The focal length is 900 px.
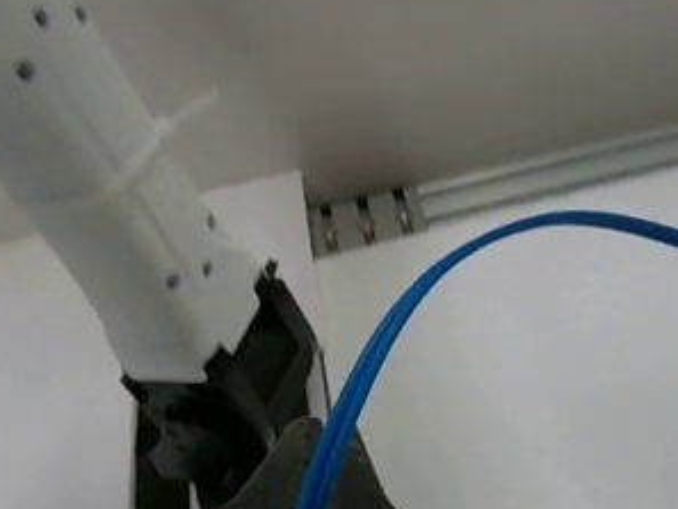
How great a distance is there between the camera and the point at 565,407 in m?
0.515

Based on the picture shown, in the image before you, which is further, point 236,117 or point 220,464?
point 236,117

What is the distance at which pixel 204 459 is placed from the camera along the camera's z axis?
418 mm

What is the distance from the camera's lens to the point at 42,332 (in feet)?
2.152

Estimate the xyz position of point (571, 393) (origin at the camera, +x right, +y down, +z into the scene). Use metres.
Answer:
(0.137, 0.082, 0.521)

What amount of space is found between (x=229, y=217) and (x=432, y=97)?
0.592 ft

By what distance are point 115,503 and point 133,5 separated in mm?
331

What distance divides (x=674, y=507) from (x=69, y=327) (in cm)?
42.8

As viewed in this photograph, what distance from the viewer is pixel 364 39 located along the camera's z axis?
65.6 cm

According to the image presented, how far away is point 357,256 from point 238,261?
25.7cm

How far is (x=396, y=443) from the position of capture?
52.2 centimetres

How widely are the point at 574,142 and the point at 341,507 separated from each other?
0.664m

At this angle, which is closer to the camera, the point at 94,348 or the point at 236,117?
the point at 94,348

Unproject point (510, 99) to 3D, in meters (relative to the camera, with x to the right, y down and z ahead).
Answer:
(0.131, -0.118, 0.696)

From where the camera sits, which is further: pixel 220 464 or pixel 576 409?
pixel 576 409

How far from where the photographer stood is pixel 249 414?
0.399m

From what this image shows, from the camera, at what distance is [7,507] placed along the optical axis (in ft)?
1.782

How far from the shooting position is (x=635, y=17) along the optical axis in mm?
663

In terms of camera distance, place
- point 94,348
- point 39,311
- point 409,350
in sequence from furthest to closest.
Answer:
1. point 39,311
2. point 94,348
3. point 409,350

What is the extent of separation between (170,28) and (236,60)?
5.1 centimetres

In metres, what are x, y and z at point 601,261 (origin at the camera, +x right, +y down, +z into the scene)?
(0.175, 0.005, 0.595)

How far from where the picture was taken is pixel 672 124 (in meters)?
0.710

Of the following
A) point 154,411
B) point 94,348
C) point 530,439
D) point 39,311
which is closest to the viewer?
point 154,411
